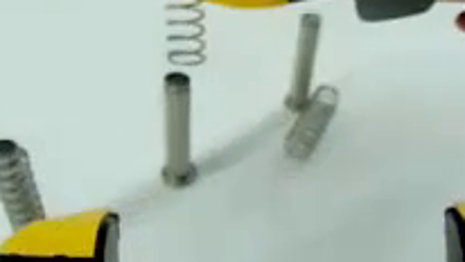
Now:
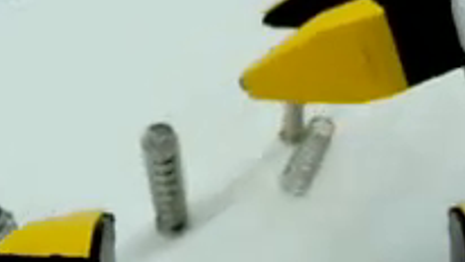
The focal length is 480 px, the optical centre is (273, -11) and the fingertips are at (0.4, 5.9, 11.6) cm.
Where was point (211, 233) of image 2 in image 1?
[216, 187]
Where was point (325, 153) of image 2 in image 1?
[328, 122]
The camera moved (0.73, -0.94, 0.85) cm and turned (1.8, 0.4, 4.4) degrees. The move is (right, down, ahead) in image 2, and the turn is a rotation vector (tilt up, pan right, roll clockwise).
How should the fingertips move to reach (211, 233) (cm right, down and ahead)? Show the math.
In image 1: (216, 187)
Lens distortion: too large to triangulate
Estimated depth ≈ 19.8 cm
Right of the camera ≈ -2.9 cm
Down from the camera ≈ 11.2 cm
From the fingertips = (right, down, depth) − fingertips = (-2.9, 11.2, 19.8) − (0.4, 5.9, 11.6) = (-3.3, 5.3, 8.2) cm
Between the fingers? no
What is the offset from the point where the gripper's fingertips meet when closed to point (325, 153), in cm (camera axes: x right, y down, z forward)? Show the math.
In image 1: (328, 122)
Lens distortion: too large to triangulate
Estimated depth ≈ 25.0 cm
Right of the camera ≈ 2.8 cm
Down from the camera ≈ 9.0 cm
From the fingertips = (right, down, depth) − fingertips = (2.8, 9.0, 25.0) − (0.4, 5.9, 11.6) = (2.4, 3.1, 13.4) cm
Between the fingers? no
